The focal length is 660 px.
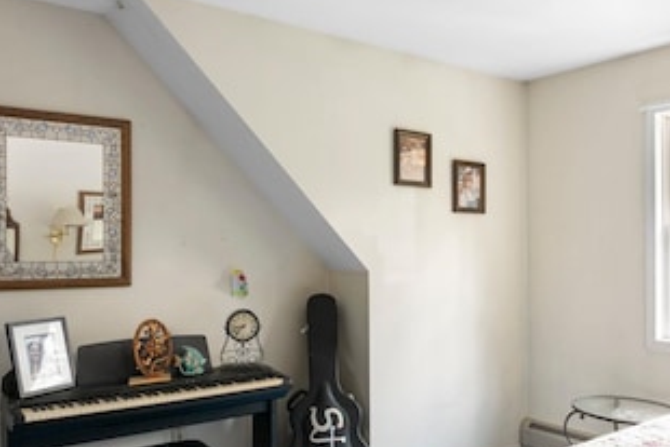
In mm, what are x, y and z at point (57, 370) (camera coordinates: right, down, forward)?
(-1127, 614, 2896)

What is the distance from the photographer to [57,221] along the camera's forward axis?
10.1ft

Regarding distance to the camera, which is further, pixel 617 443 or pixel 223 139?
pixel 223 139

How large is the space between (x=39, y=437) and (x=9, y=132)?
1275mm

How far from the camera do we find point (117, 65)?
3273mm

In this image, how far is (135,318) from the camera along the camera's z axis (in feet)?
10.7

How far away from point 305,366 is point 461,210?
50.0 inches

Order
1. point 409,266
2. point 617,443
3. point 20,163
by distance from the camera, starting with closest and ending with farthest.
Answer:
point 617,443
point 20,163
point 409,266

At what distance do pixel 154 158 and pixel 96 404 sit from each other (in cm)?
119

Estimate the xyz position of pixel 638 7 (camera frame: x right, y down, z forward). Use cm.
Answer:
(137, -98, 283)

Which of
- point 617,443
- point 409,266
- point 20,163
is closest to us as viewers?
point 617,443

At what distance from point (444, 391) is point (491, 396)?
1.34 ft

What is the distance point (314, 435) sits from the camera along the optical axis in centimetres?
327

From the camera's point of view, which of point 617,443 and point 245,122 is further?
point 245,122

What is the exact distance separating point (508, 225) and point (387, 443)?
1.55 meters

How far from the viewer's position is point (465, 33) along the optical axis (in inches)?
130

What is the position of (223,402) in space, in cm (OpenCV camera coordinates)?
(-47, 79, 297)

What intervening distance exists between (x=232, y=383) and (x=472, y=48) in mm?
2118

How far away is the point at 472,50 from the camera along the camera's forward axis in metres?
3.57

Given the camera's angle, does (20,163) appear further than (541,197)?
No

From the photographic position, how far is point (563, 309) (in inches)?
153

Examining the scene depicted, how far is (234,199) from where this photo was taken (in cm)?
351

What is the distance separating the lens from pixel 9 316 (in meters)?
3.01
